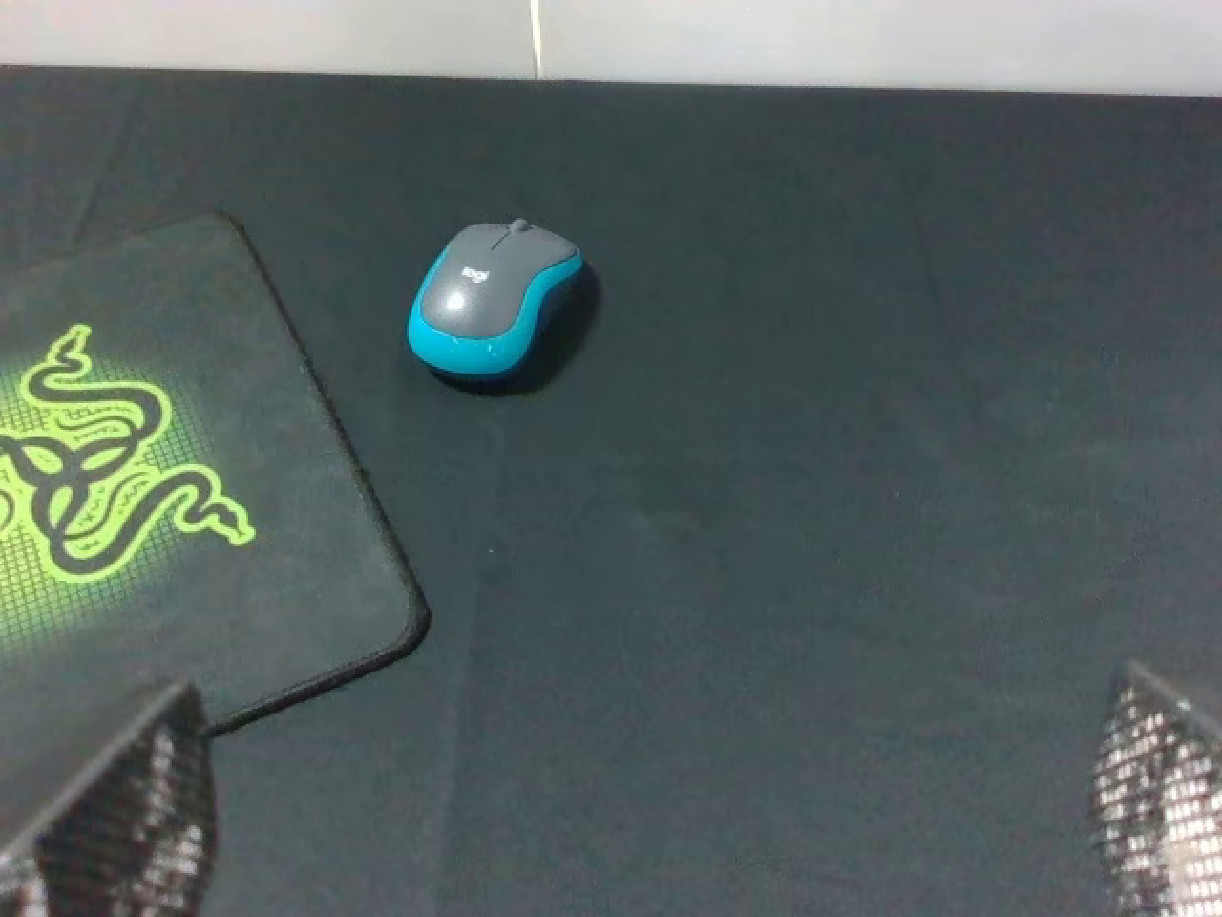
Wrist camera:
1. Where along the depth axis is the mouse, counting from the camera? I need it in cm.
In camera coordinates, the mouse has a depth of 48.4 centimeters.
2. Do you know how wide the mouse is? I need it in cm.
The mouse has a width of 5.6 centimeters.
